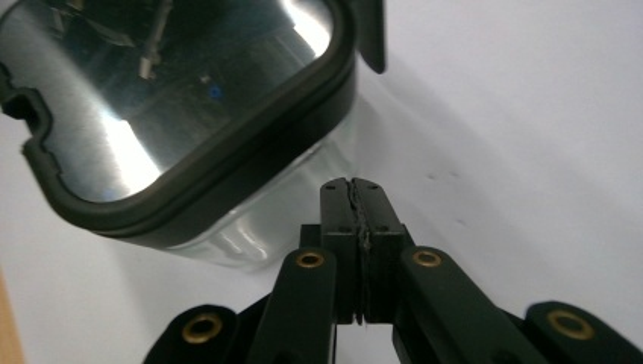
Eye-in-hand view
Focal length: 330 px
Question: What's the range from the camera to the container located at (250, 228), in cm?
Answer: The camera sees the container located at (250, 228) at a depth of 14.5 cm.

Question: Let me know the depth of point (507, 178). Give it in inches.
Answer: From the viewpoint of this photo, point (507, 178) is 5.6 in away.

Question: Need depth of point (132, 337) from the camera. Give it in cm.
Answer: From the lens, point (132, 337) is about 13.8 cm away.

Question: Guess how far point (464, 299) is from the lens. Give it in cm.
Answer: Along the camera's viewing axis, point (464, 299) is 5.8 cm out.

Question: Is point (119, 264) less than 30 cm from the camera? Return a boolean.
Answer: true

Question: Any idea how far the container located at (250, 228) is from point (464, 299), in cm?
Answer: As the crow flies, the container located at (250, 228) to point (464, 299) is 10.3 cm.

